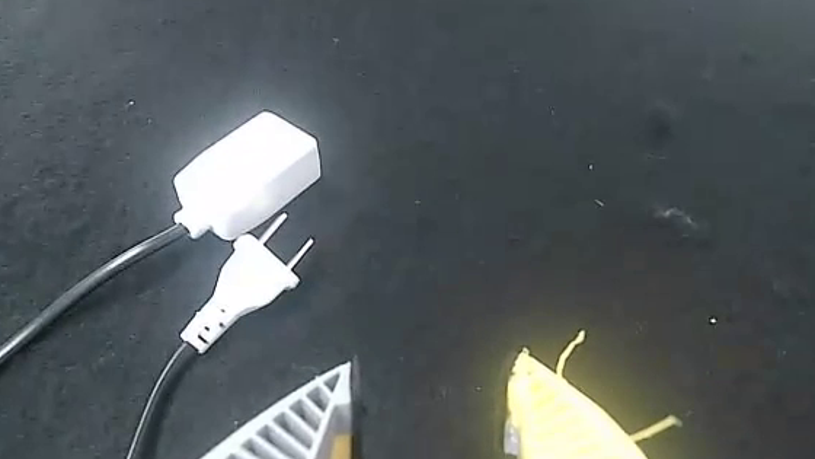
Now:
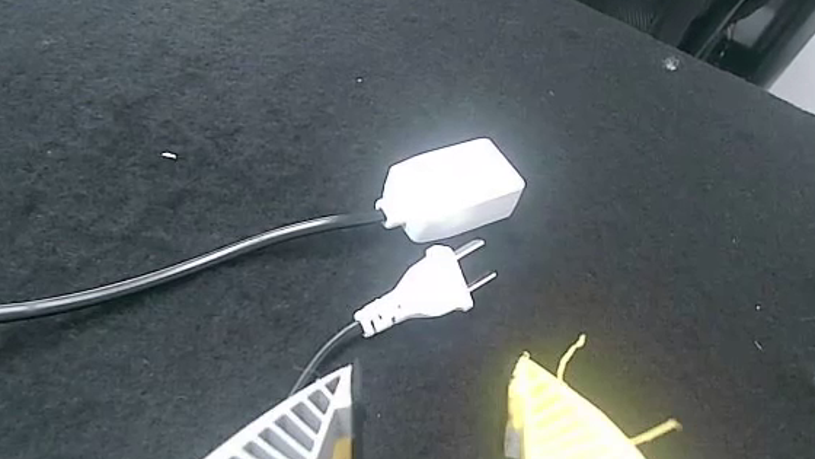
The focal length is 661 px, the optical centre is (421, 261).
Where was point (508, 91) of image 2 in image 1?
[290, 54]
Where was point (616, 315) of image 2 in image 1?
[452, 231]
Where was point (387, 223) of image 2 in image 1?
[193, 233]
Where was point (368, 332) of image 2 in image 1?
[202, 348]
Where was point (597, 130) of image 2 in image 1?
[391, 59]
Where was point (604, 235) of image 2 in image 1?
[423, 158]
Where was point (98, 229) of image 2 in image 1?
out of view
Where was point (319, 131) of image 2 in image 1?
[101, 170]
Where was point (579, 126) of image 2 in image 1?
[372, 61]
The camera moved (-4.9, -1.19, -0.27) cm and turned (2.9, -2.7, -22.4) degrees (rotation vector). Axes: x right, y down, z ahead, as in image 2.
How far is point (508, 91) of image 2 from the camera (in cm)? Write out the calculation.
Match in image 1: (290, 54)
Lens distortion: small
With the camera's turn undone = (290, 54) rotated by (-2.9, 2.7, 22.4) degrees = (403, 63)
Disparity in x = 403 - 508 = -105 px
Pixels from centre = 403 - 421 = -18 px
Depth = (focal length * move right - pixels from centre * move ahead) / disparity = (661 * (-4.9) - (-18) * (-0.27)) / (-105) = (-3238.9 - 4.86) / (-105) = -3243.76 / (-105) = 30.9 cm
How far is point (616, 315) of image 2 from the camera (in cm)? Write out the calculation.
Match in image 1: (452, 231)
Lens distortion: small
With the camera's turn undone = (452, 231) rotated by (-2.9, 2.7, 22.4) degrees = (485, 284)
Disparity in x = 485 - 616 = -131 px
Pixels from centre = 485 - 421 = 64 px
Depth = (focal length * move right - pixels from centre * move ahead) / disparity = (661 * (-4.9) - 64 * (-0.27)) / (-131) = (-3238.9 - (-17.28)) / (-131) = -3221.62 / (-131) = 24.6 cm
